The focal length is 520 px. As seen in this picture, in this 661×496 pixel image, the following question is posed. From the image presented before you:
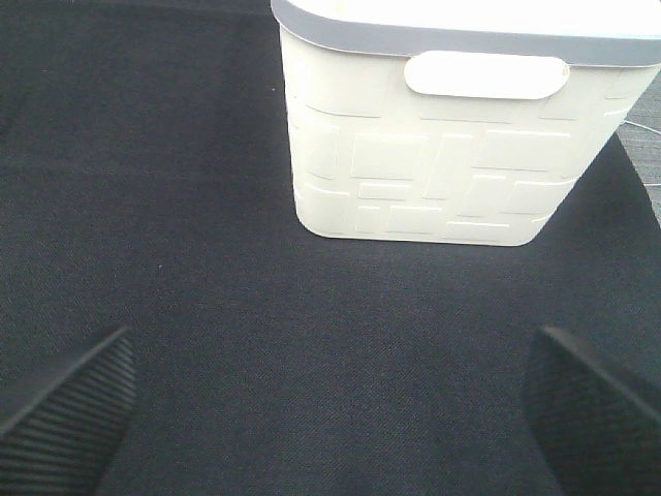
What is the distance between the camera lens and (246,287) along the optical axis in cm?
38.5

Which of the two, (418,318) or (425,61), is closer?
(425,61)

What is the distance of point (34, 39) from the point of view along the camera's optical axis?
0.559m

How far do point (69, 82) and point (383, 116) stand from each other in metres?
0.365

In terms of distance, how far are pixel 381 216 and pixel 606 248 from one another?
192 mm

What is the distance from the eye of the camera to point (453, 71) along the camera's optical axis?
0.284 meters

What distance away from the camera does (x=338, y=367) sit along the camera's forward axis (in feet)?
1.151

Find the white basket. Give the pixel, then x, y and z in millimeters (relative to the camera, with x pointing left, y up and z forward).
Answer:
(455, 156), at (-82, 48, 339)

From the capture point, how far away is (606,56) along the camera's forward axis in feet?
0.899

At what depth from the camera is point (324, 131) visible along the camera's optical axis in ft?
1.073

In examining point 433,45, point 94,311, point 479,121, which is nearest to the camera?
point 433,45

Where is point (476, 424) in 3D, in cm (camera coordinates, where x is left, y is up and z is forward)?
(-9.3, -12.4, 33.3)

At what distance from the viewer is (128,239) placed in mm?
406

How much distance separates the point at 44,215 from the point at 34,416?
15.33 inches

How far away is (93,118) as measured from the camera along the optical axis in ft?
1.604

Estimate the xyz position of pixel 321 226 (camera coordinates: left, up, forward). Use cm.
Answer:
(0.7, 0.3, 40.9)

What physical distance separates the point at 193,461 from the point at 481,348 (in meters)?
0.203

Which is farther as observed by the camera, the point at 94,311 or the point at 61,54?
the point at 61,54
